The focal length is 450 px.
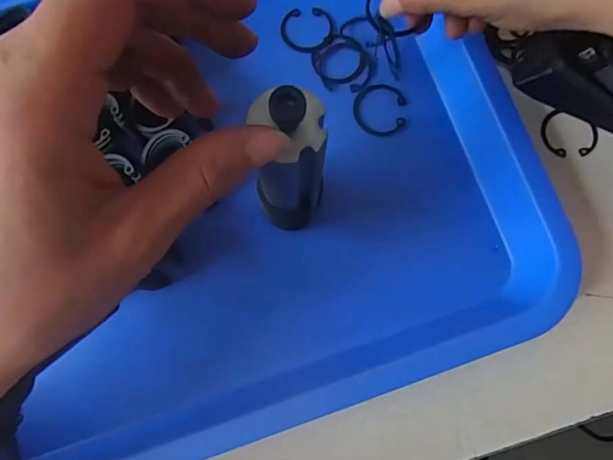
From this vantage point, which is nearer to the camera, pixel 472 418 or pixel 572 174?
pixel 472 418

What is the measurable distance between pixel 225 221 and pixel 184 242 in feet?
0.094

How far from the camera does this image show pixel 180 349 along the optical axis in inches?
10.90

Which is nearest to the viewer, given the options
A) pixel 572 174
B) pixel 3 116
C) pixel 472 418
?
pixel 3 116

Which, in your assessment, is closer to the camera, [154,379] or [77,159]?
[77,159]

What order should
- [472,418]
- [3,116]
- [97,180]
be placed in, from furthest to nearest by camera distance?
1. [472,418]
2. [97,180]
3. [3,116]

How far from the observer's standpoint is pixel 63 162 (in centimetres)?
10.8

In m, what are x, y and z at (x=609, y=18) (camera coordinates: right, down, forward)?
(0.116, -0.081, 0.173)

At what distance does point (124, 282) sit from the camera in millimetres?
135

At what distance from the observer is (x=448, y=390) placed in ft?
0.894

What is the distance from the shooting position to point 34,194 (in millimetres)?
106

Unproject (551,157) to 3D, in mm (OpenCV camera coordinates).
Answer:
(163, -48, 301)

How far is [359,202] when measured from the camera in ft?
0.969

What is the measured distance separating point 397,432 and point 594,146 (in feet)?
0.731

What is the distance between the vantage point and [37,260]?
0.112m

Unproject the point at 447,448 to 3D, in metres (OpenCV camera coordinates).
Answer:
(0.083, 0.128, 0.266)

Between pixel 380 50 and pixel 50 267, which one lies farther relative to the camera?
pixel 380 50

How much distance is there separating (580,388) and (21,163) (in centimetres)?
30.1

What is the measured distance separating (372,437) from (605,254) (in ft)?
0.606

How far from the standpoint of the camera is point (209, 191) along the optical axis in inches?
5.42

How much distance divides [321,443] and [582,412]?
6.04 inches

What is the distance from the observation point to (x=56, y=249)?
0.113m

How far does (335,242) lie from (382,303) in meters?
0.049
